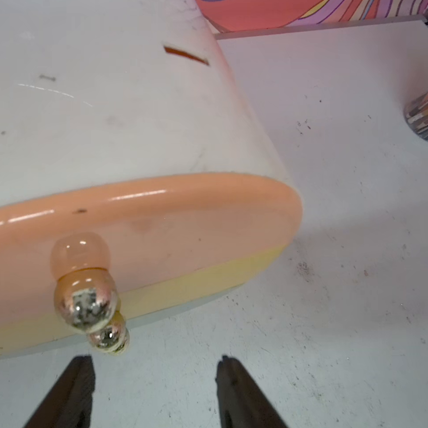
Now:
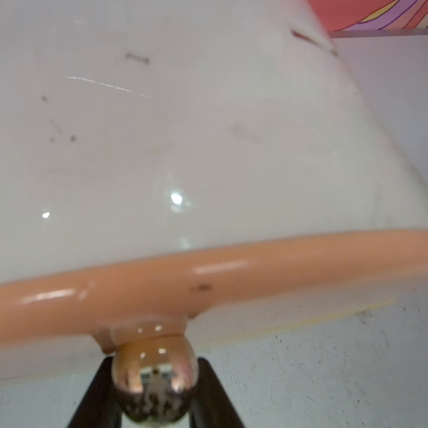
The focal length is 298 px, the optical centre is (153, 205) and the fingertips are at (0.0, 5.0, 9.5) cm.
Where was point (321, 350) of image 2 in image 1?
[272, 308]
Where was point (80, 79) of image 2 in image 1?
[9, 92]
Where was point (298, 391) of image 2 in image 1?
[253, 344]
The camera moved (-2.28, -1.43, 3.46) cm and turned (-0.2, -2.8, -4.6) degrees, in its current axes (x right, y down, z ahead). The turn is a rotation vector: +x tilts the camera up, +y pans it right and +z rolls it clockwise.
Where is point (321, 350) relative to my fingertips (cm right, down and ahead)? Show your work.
Same point in image 1: (272, 308)
Lens distortion: small
With the camera's turn undone = (272, 308) rotated by (0.2, 2.8, 4.6) degrees = (280, 319)
Shift in x = 280 − 321 = -41 px
Pixels from centre = 280 − 153 = 127 px
Depth = (focal length × move right − pixels from centre × move ahead) / shift = (298 × (-2.28) − 127 × 3.46) / (-41) = (-679.44 − 439.42) / (-41) = -1118.86 / (-41) = 27.3 cm
Right of the camera ≈ 15.4 cm
Down from the camera ≈ 12.5 cm
Offset = (right, down, depth) − fingertips = (15.4, 12.5, 27.3) − (0.0, 5.0, 9.5) = (15.4, 7.5, 17.8) cm
Between the fingers? no
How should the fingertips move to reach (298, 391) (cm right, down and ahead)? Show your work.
Same point in image 1: (253, 344)
Lens distortion: small
With the camera's turn undone = (253, 344) rotated by (0.2, 2.8, 4.6) degrees = (258, 353)
Shift in x = 258 − 298 = -40 px
Pixels from centre = 258 − 153 = 105 px
Depth = (focal length × move right − pixels from centre × move ahead) / shift = (298 × (-2.28) − 105 × 3.46) / (-40) = (-679.44 − 363.3) / (-40) = -1042.74 / (-40) = 26.1 cm
Right of the camera ≈ 12.6 cm
Down from the camera ≈ 15.3 cm
Offset = (right, down, depth) − fingertips = (12.6, 15.3, 26.1) − (0.0, 5.0, 9.5) = (12.6, 10.3, 16.6) cm
Between the fingers? no
